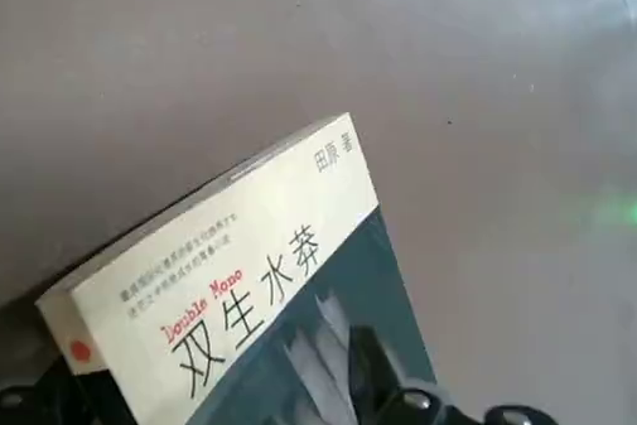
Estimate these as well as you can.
Q: Which ways, and how much each, should the gripper shift so its fingertips land on the book at (207, 331) (cm)?
A: left 0.7cm / up 0.6cm / back 0.8cm
